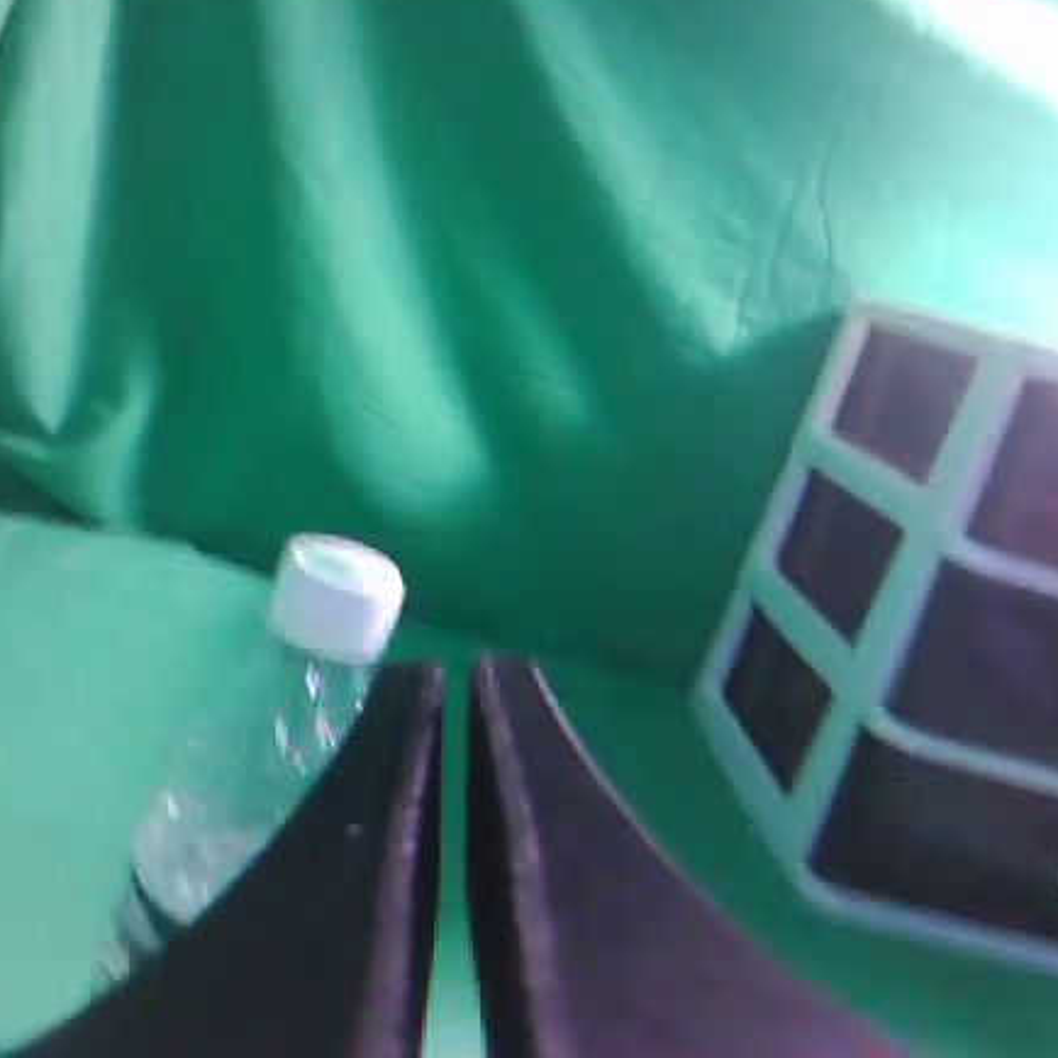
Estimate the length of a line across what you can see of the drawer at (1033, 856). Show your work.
Real size ≈ 7.3 cm
Endpoints: (1010, 932), (1051, 797)
Size in pixels = √((1051 - 1010)² + (932 - 797)²) = 141 px
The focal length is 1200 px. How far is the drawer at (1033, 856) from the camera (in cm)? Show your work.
Depth = focal length × real size / size in pixels = 1200 × 7.3 / 141 = 62.1 cm
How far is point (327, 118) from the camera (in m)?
0.708
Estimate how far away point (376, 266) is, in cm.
73.3
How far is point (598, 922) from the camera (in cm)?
7.4
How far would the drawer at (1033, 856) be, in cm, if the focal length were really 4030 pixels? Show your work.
Depth = focal length × real size / size in pixels = 4030 × 7.3 / 141 = 208.6 cm
